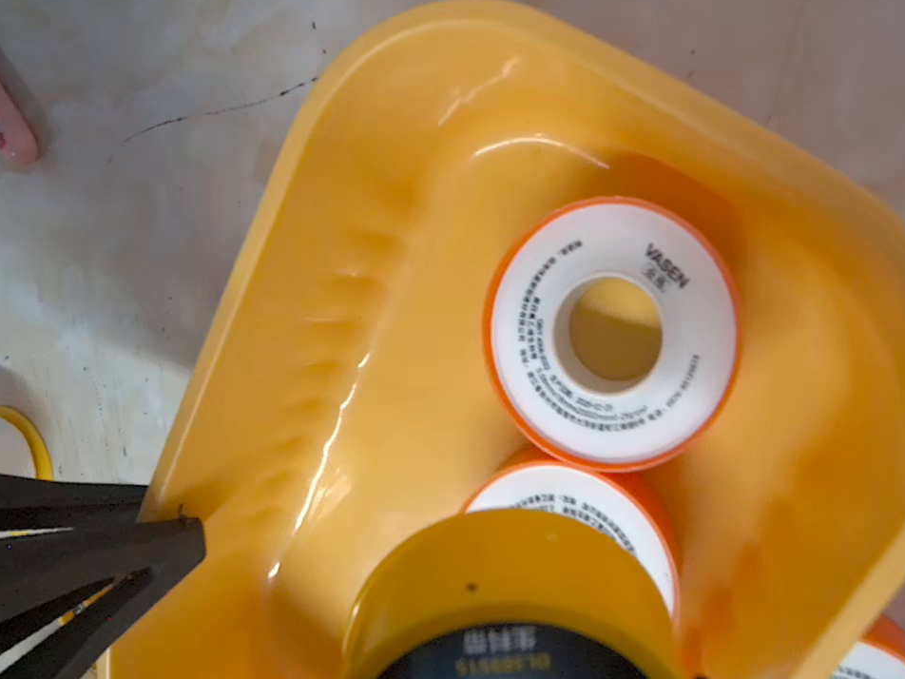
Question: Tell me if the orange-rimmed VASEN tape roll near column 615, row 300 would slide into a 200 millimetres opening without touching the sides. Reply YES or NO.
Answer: YES

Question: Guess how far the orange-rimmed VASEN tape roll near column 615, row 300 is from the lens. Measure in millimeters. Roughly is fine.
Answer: 200 millimetres

